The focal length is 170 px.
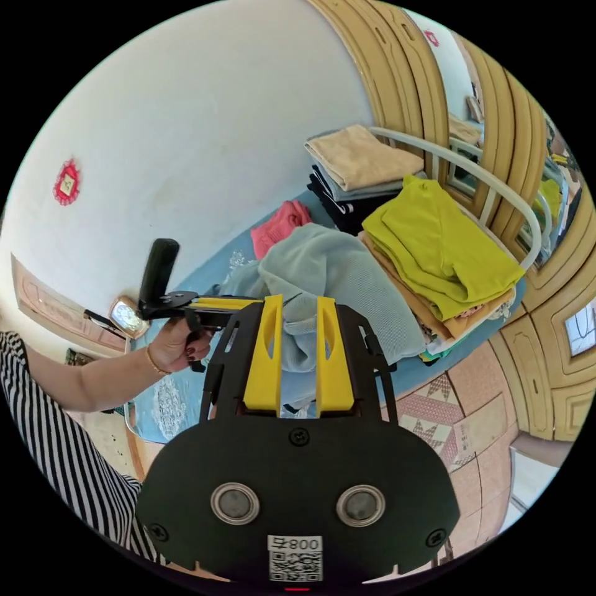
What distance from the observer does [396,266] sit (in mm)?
363

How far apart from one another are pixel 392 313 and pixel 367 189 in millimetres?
447

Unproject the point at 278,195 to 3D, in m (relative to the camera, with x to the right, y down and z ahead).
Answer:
(-0.133, -0.644, 0.925)

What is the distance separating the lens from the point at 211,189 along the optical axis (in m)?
0.759

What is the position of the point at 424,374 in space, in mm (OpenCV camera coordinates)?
(357, 207, 401)

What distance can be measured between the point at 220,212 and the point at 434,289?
1.085m

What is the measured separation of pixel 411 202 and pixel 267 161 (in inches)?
30.64

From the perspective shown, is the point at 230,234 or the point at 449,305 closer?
the point at 449,305

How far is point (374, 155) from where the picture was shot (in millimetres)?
438

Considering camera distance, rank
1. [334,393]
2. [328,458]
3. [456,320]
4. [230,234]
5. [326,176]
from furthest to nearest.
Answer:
[230,234]
[326,176]
[456,320]
[334,393]
[328,458]

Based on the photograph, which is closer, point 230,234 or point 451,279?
point 451,279

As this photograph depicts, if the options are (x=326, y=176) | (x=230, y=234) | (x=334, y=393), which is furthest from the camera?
(x=230, y=234)

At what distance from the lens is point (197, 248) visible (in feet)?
3.340

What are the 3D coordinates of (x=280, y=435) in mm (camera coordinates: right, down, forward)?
(-6, 41, 45)

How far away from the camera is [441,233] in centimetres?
32.3

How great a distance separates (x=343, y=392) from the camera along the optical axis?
2.50 inches

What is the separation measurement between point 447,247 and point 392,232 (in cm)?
14.7

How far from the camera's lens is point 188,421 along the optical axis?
2.155ft

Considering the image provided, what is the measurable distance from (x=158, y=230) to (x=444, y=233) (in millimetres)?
1346

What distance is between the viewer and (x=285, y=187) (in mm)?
896

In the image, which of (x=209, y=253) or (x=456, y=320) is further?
(x=209, y=253)

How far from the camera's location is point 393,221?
38.7 cm

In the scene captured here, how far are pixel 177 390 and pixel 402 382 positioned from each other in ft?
3.584
